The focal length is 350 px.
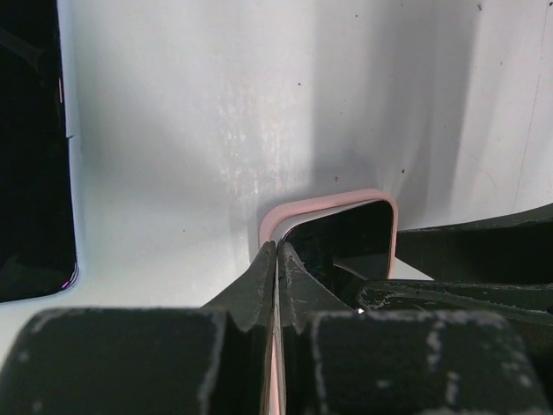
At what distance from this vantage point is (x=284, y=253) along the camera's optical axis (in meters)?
0.126

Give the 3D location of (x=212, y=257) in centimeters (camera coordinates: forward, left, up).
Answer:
(16.2, 3.0, -2.4)

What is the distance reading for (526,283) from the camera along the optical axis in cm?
17.3

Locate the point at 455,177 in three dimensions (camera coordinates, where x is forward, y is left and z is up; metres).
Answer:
(0.214, -0.113, 0.019)

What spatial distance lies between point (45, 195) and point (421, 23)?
180 mm

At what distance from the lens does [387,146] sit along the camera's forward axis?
0.605ft

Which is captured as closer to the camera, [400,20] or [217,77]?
[217,77]

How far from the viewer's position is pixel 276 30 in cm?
14.2

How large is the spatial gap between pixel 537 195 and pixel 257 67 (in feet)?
0.791

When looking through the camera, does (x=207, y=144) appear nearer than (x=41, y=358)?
No

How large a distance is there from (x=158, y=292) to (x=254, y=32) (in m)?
0.120

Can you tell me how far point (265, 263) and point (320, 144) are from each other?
0.251ft

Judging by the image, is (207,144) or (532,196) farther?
(532,196)

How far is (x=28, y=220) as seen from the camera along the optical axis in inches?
4.61

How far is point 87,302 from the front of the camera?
0.144 meters

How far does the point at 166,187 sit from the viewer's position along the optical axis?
14.4 centimetres

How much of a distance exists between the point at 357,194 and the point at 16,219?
147 mm

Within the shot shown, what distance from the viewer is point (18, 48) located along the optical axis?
10.2 centimetres

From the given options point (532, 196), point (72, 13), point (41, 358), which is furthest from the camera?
point (532, 196)

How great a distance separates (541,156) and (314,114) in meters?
0.192

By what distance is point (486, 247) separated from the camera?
17.6 centimetres

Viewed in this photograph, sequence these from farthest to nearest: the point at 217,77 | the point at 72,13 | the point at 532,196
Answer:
the point at 532,196 → the point at 217,77 → the point at 72,13

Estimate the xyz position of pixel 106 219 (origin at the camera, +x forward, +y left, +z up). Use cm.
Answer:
(13.8, 6.8, -0.5)
